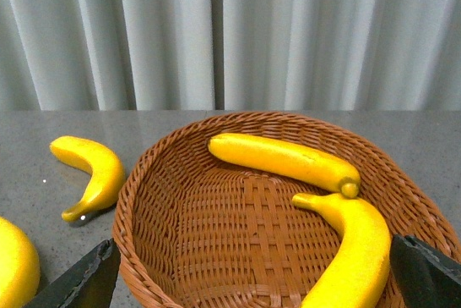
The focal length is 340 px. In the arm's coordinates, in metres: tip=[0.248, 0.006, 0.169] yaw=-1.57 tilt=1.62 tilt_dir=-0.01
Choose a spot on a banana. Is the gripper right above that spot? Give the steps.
Banana: pixel (310, 165)
Spot straight below the gripper: below the picture
Gap right in the picture: about 0.089 m
Gap up in the picture: about 0.247 m
Picture right, in the arm's axes = (cos(yaw), sin(yaw)) = (cos(-1.57), sin(-1.57)) = (0.001, -1.000)
Picture up, in the arm's axes = (-sin(yaw), cos(yaw)) = (1.000, 0.001)
Move = gap right * picture right + gap up * picture up = 0.089 * (0.001, -1.000) + 0.247 * (1.000, 0.001) = (0.247, -0.089) m
Goal = tip + move = (0.248, 0.006) + (0.247, -0.089) = (0.495, -0.083) m
Distance to move = sqrt(0.247^2 + (-0.089)^2) = 0.263 m
Lined up (within 0.02 m)? 0.263 >= 0.02, so no
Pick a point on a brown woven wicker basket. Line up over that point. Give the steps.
Brown woven wicker basket: pixel (223, 259)
Spot straight below the gripper: below the picture
Gap right in the picture: about -0.007 m
Gap up in the picture: about 0.147 m
Picture right, in the arm's axes = (cos(yaw), sin(yaw)) = (cos(-1.57), sin(-1.57)) = (0.001, -1.000)
Picture up, in the arm's axes = (-sin(yaw), cos(yaw)) = (1.000, 0.001)
Move = gap right * picture right + gap up * picture up = -0.007 * (0.001, -1.000) + 0.147 * (1.000, 0.001) = (0.147, 0.007) m
Goal = tip + move = (0.248, 0.006) + (0.147, 0.007) = (0.395, 0.013) m
Distance to move = sqrt(0.147^2 + 0.007^2) = 0.147 m
Lined up before moving (within 0.02 m)? 0.147 >= 0.02, so no
